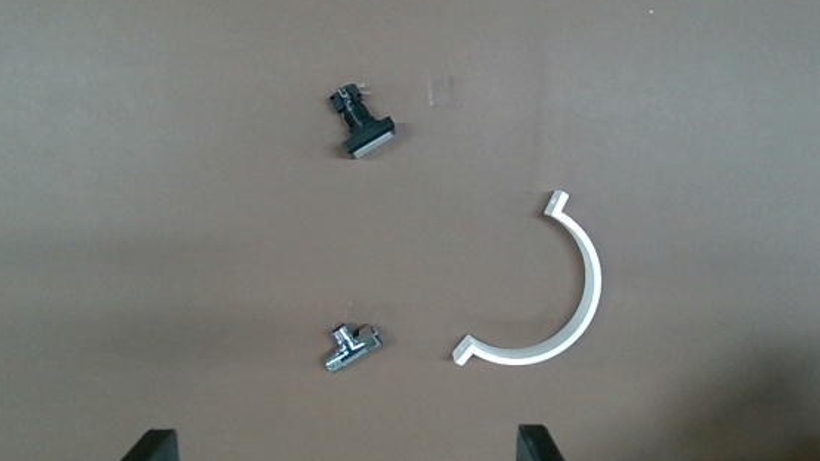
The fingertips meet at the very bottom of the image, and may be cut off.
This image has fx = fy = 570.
Determine if the white curved strip seen at 506,356 is positioned left of the end effector. (yes/no) -> No.
Question for the scene: gripper goes 20cm ahead in its facing direction — is the white curved strip seen at 506,356 still beyond it? (yes/no) -> Yes.
